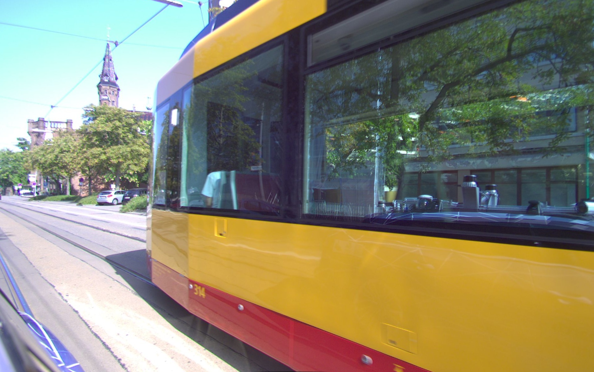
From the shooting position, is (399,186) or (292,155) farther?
(292,155)

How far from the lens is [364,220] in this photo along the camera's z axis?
4459 millimetres

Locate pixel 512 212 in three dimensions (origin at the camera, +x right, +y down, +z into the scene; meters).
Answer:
(2.37, 0.29, 3.32)

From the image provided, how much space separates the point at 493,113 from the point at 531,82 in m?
0.41

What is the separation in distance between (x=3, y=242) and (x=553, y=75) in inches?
512

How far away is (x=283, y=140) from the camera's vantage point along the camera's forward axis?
7.22 ft

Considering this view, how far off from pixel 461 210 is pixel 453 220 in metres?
0.15

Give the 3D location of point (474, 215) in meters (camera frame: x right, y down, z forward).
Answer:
(2.10, 0.34, 3.57)

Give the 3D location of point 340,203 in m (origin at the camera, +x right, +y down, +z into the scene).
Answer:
(0.63, 0.23, 4.05)

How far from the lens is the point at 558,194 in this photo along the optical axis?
1.46 m

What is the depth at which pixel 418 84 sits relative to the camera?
1.74 meters

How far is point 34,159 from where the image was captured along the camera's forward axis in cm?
4704

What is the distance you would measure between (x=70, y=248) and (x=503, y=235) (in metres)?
9.28

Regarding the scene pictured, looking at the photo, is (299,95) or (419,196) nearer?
(419,196)

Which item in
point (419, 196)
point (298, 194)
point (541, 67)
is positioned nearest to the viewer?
point (419, 196)

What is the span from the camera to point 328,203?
404 centimetres

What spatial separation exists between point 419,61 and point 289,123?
92 centimetres

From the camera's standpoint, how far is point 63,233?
35.7ft

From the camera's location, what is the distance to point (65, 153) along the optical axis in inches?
1950

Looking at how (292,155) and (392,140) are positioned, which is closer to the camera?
(392,140)

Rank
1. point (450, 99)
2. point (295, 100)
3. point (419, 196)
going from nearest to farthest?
1. point (419, 196)
2. point (295, 100)
3. point (450, 99)

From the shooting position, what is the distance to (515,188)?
10.9ft

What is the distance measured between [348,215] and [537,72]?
2491 millimetres
